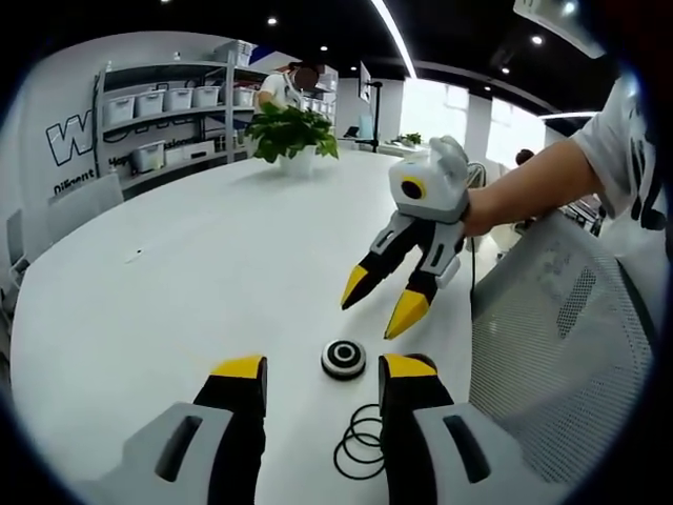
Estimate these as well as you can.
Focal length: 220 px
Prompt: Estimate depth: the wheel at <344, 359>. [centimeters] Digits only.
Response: 18.7

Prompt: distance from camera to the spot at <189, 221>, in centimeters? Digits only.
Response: 46.0

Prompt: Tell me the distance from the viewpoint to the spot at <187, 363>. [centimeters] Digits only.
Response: 17.8

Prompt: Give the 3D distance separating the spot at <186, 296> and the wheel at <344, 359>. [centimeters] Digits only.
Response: 22.9

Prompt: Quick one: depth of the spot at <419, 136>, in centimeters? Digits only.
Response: 345.3

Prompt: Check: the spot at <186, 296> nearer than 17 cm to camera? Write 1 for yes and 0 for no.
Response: 0

